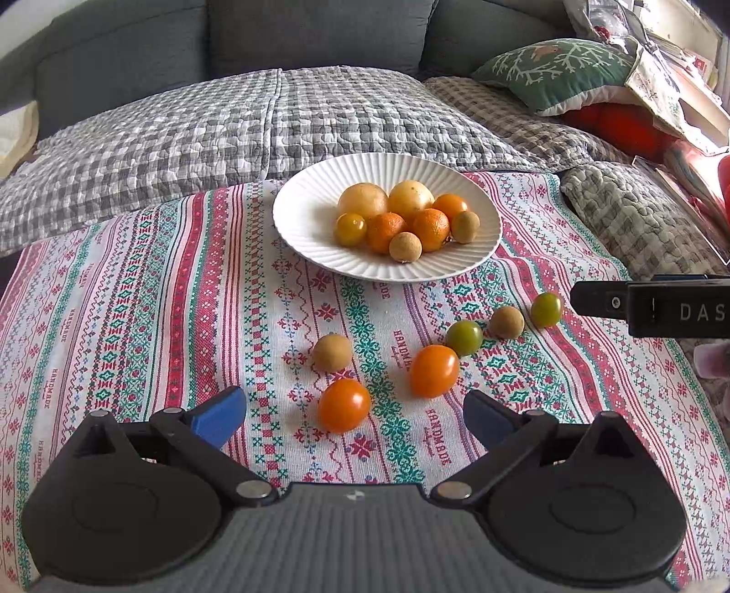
> In photo terms, if a rope tied to the cloth @ (143, 311) is pulled rightwards, does the cloth @ (143, 311) move toward the centre or away from the centre?
toward the centre
> Which half of the photo would you search to find the part of the cloth @ (143, 311), right or left?
left
